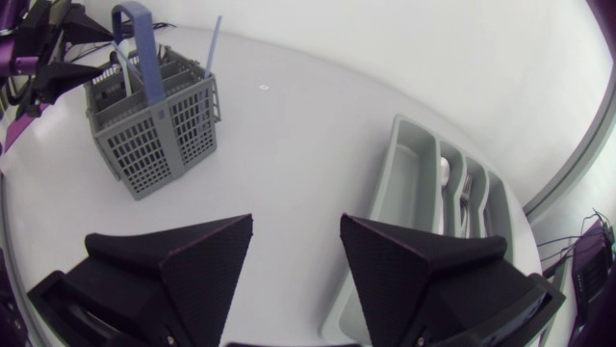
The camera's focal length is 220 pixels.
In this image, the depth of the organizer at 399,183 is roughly 0.32 metres.
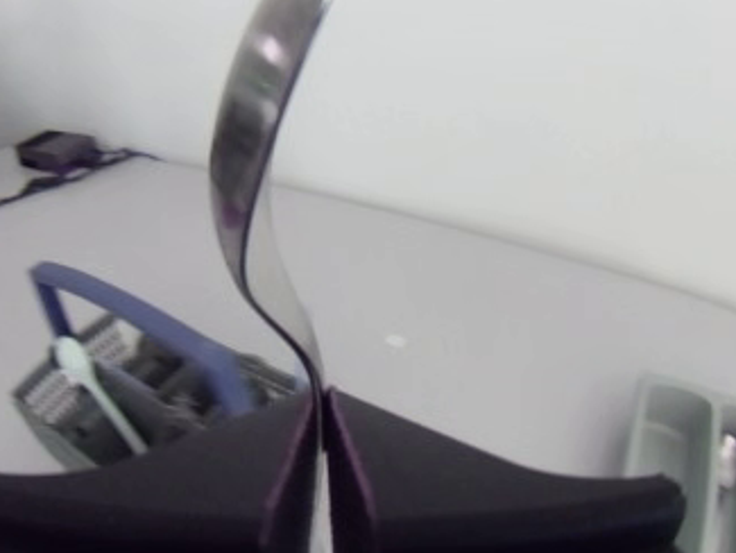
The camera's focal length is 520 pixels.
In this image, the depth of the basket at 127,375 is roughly 0.38 metres.
